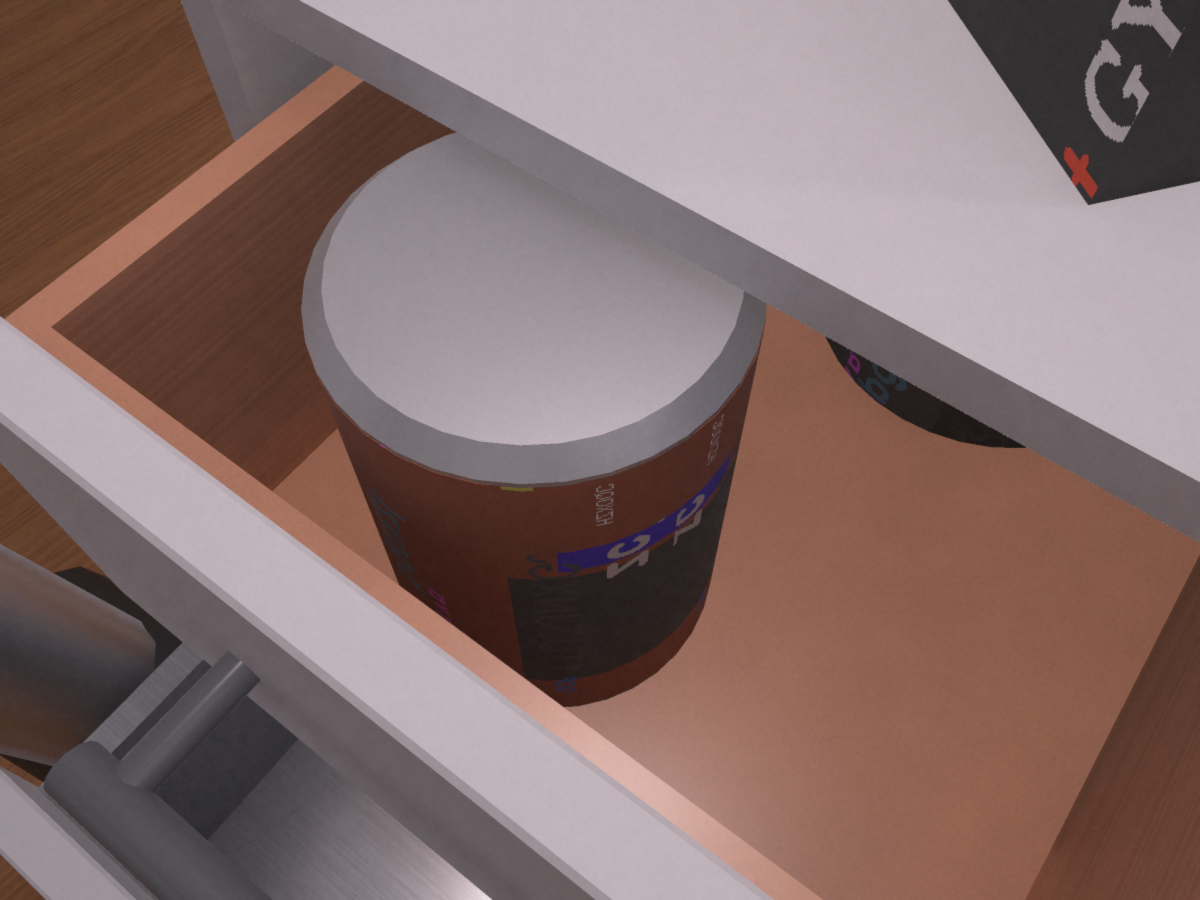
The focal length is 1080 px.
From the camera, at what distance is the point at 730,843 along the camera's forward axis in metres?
0.143

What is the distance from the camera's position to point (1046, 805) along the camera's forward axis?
0.764 feet

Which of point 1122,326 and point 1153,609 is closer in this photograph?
point 1122,326

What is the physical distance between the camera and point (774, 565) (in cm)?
26.2

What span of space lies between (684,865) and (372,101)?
0.556ft

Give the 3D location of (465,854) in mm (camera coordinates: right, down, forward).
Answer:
(-23, 70, 185)

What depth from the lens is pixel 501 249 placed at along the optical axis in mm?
170

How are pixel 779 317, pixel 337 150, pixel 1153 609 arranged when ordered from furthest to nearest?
pixel 779 317 > pixel 1153 609 > pixel 337 150

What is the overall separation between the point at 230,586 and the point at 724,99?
0.338 feet

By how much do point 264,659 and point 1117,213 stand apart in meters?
0.141

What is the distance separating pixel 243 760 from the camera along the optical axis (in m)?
0.341

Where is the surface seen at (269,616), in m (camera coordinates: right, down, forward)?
(-0.042, 0.021, 0.137)

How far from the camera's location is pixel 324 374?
0.161 m

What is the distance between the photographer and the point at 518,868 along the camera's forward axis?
0.485ft

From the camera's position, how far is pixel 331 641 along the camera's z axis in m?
0.135

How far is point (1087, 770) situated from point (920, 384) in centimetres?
13.2

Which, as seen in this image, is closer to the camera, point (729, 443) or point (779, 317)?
point (729, 443)
